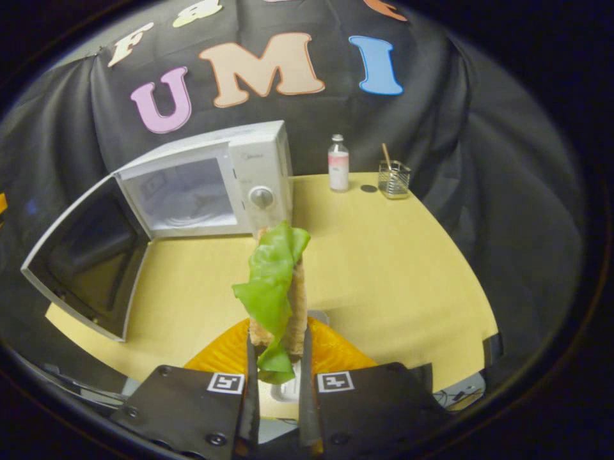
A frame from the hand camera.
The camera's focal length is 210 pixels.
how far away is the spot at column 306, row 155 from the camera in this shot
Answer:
It's roughly 69.5 cm from the lens.
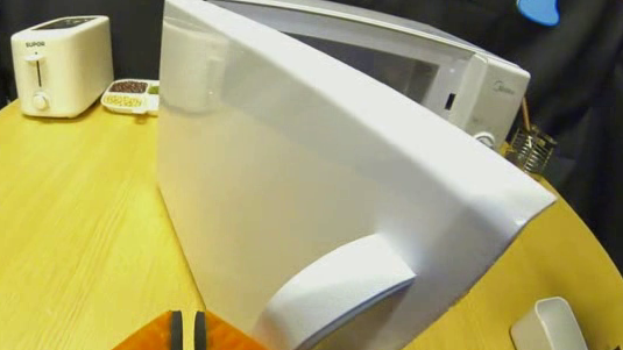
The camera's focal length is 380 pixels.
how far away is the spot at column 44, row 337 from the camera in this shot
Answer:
It's roughly 20.4 cm from the lens.
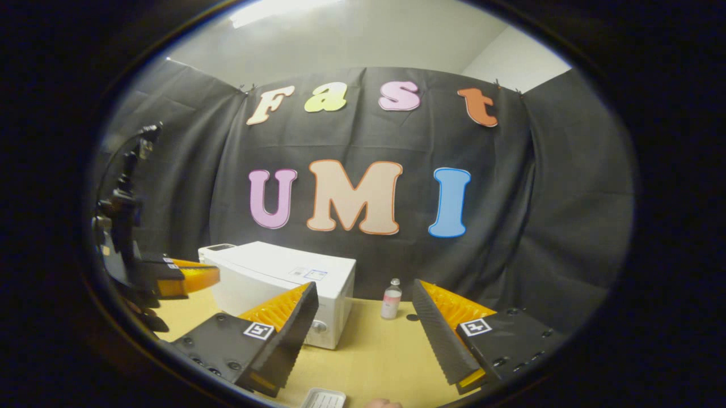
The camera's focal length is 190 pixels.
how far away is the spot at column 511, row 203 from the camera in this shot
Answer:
It's roughly 61.7 cm from the lens.
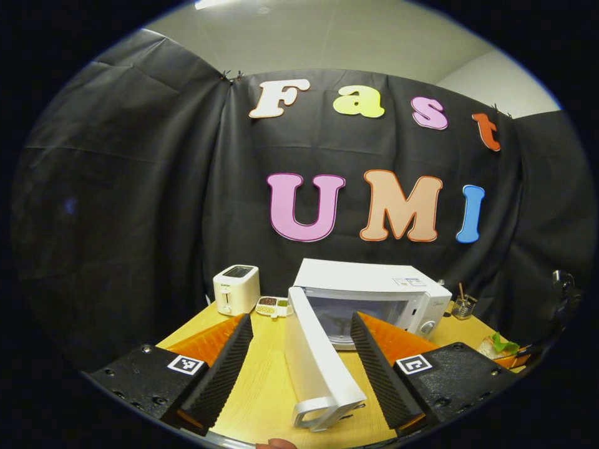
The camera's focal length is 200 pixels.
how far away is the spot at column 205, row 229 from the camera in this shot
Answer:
It's roughly 83.3 cm from the lens.
